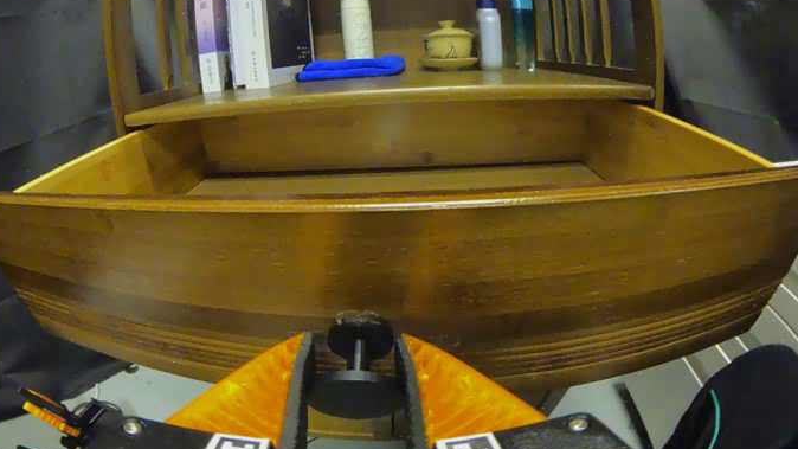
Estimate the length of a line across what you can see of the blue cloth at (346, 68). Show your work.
True span ≈ 14.4 cm
Opposite edges: (299, 72), (405, 64)
Apparent span = √((405 - 299)² + (72 - 64)²) = 106 px
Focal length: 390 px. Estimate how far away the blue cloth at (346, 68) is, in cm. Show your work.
Distance = focal length · true span / apparent span = 390 · 14.4 / 106 = 53.0 cm
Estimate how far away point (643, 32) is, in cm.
26.3
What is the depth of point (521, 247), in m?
0.134
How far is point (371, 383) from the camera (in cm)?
11.1
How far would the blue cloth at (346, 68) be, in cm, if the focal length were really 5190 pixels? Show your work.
Distance = focal length · true span / apparent span = 5190 · 14.4 / 106 = 705.1 cm
